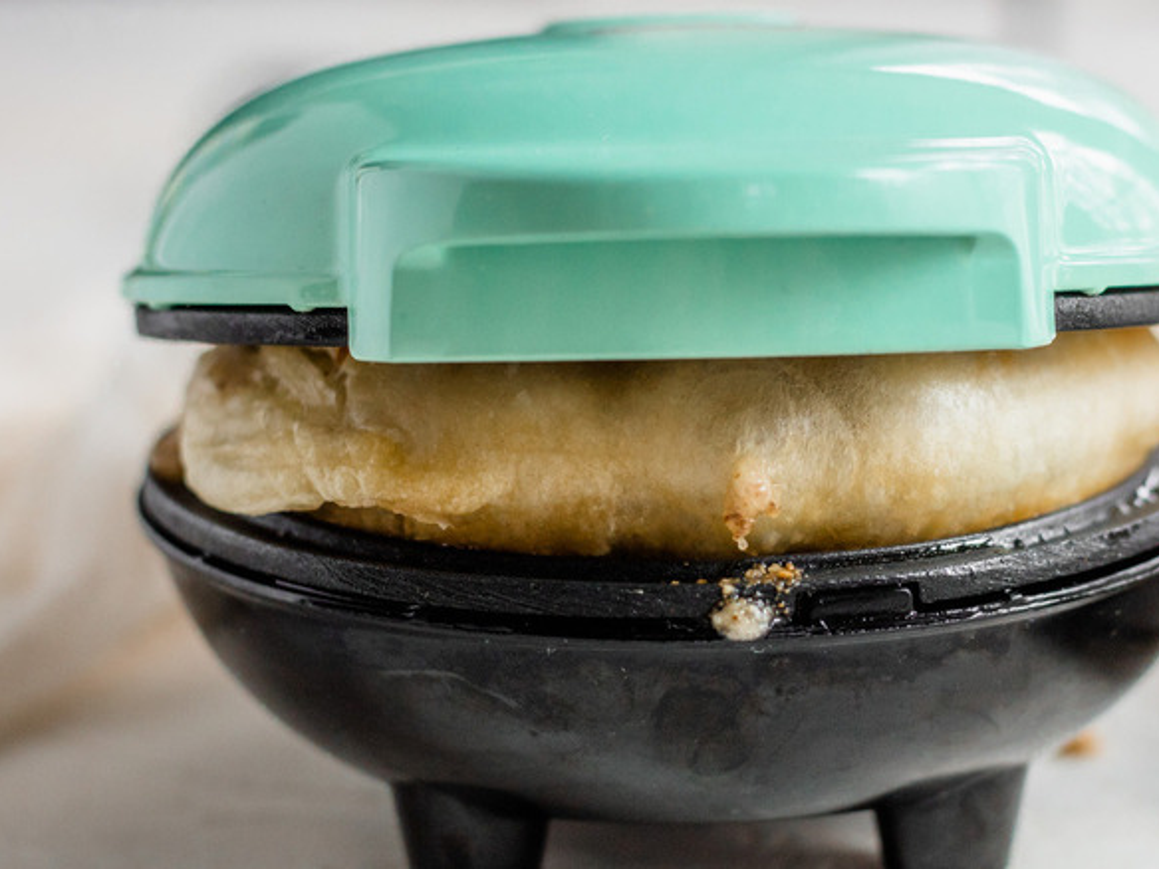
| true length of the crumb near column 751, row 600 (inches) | 0.4 |
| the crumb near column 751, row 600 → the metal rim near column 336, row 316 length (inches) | 2.3 |
